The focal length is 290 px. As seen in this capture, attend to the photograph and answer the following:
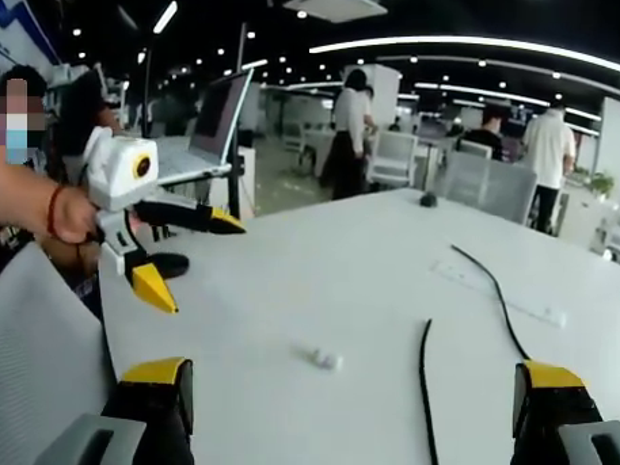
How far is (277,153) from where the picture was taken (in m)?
5.09

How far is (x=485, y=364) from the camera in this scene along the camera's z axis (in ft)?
1.01

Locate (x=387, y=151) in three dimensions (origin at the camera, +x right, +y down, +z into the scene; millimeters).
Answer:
(795, -852, 2850)

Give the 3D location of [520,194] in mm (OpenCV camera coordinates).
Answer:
(863, -157, 957)

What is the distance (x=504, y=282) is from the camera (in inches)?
19.82

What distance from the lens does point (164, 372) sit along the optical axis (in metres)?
0.09

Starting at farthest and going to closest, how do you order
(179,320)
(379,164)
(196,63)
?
(196,63) → (379,164) → (179,320)

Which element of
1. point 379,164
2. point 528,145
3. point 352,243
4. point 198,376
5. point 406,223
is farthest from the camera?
point 379,164

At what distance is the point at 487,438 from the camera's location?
0.669 ft

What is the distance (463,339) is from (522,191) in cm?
93.7

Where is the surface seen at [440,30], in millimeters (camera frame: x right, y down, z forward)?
(1828, -3003, 3165)

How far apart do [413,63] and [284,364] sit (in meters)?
6.29

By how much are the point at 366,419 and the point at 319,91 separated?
598.1cm

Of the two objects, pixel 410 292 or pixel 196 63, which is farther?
pixel 196 63

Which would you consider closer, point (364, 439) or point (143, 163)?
point (364, 439)

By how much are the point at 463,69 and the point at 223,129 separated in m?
5.85

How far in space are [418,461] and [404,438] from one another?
1.23 inches

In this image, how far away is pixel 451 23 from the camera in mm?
2848

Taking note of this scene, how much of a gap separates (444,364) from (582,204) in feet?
10.48

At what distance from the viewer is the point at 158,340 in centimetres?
33.6

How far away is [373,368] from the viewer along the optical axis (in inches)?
12.65

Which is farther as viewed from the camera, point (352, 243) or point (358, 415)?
point (352, 243)

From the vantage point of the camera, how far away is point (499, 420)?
0.723 feet
